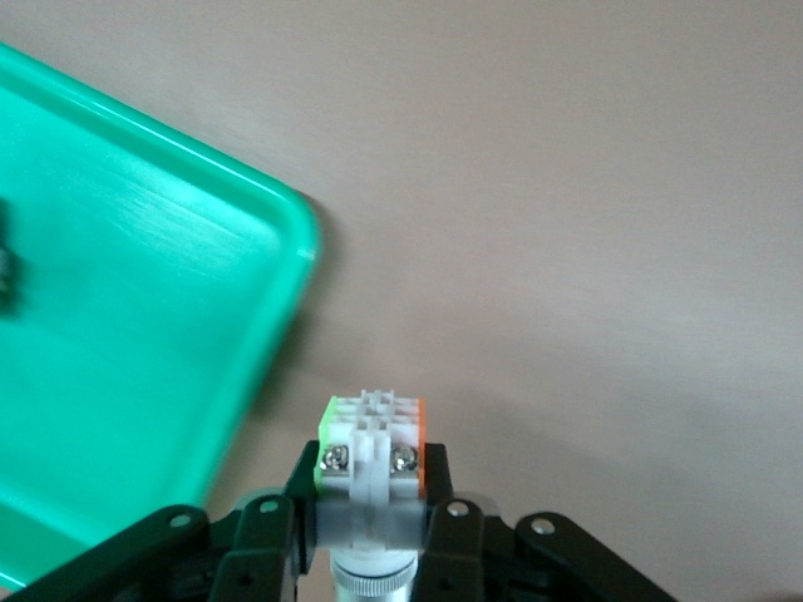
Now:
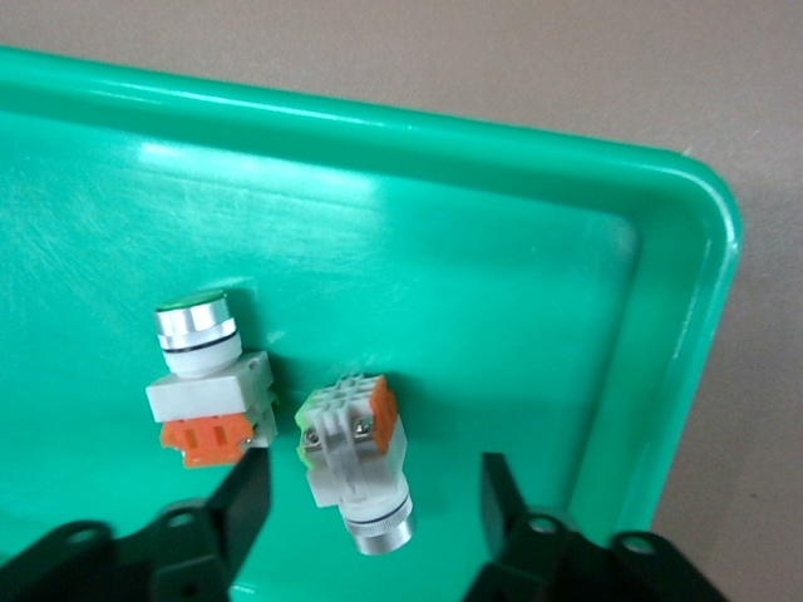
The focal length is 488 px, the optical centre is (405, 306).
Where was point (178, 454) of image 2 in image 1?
out of view
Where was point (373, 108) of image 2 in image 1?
[104, 97]
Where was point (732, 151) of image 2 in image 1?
[354, 203]
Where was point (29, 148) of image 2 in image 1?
out of view
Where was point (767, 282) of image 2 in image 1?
[364, 300]
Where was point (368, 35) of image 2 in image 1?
[137, 55]
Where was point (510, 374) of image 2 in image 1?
[180, 318]
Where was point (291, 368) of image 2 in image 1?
[23, 271]
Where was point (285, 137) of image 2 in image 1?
[52, 100]
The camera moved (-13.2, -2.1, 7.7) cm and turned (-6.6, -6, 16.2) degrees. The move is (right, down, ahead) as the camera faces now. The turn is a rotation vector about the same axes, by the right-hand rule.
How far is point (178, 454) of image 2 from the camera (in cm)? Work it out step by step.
Match in image 1: out of view, so can't triangulate
Depth by eye ~ 22.0 cm
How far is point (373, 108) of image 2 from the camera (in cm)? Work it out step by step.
Match in image 1: (104, 97)
Lens distortion: small
Without the rotation = (104, 97) rotated by (6.6, 6, -16.2) degrees = (106, 129)
Disparity in x = 106 - 373 = -267 px
Pixels from centre = 106 - 405 = -299 px
Depth = (focal length * move right - pixels from centre * move ahead) / disparity = (488 * (-13.2) - (-299) * 7.7) / (-267) = (-6441.6 - (-2302.3)) / (-267) = -4139.3 / (-267) = 15.5 cm
